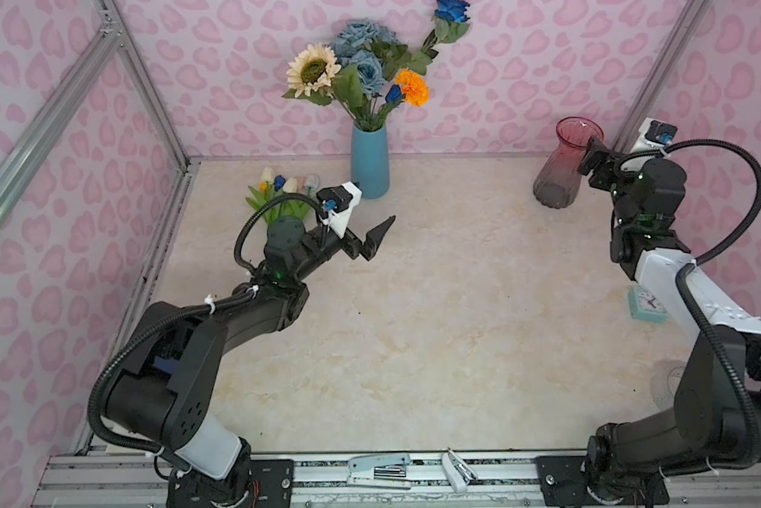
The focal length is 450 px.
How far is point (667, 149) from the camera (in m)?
0.694
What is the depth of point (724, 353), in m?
0.421
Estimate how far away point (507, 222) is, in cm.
110.2
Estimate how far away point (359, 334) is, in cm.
91.8
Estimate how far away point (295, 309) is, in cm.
68.7
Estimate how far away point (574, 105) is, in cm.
114.8
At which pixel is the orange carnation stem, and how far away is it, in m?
(415, 90), 0.869 m
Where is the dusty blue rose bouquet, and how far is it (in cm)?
(374, 68), 88.8 cm
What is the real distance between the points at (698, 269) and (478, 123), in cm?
69.0
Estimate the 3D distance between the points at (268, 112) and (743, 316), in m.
0.995
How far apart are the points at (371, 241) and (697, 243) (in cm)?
74.6
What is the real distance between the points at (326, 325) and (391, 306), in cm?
14.0
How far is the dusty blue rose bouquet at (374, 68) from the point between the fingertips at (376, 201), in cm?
26.7
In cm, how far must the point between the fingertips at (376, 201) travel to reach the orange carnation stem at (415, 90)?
22.8
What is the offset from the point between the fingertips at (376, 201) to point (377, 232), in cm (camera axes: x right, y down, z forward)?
0.2, 5.1, -6.5
